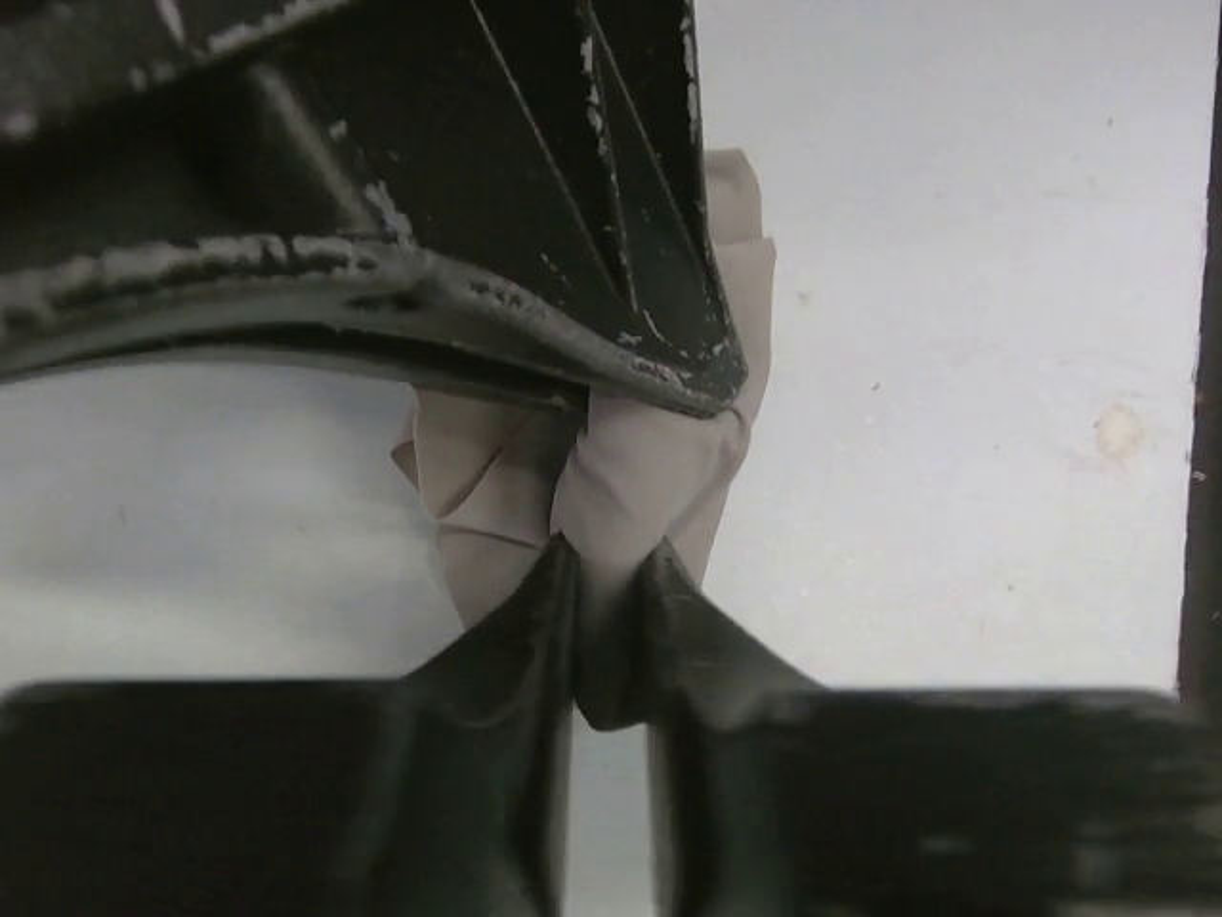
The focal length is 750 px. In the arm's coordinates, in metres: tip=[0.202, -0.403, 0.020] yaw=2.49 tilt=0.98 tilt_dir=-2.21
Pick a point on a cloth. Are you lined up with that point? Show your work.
Cloth: at (621, 478)
Going straight down, the gripper lands at: (608, 553)
Error right in the image ≈ 0.003 m
Error up in the image ≈ 0.012 m
Image right, in the arm's axes = (cos(yaw), sin(yaw)) = (cos(2.49), sin(2.49)) = (-0.795, 0.606)
Image up, in the arm's axes = (-sin(yaw), cos(yaw)) = (-0.606, -0.795)
Move = error right × image right + error up × image up = 0.003 × (-0.795, 0.606) + 0.012 × (-0.606, -0.795) = (-0.010, -0.008) m
New position = tip + move = (0.202, -0.403) + (-0.010, -0.008) = (0.192, -0.411) m
Length of the move = √((-0.010)² + (-0.008)²) = 0.013 m
Lined up (within 0.02 m)? 0.013 < 0.02, so yes
